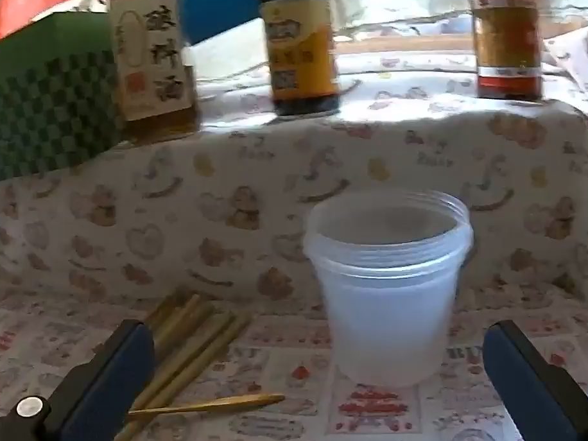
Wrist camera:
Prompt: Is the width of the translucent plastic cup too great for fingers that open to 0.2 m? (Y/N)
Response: N

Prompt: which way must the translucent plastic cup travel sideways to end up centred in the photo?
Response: left

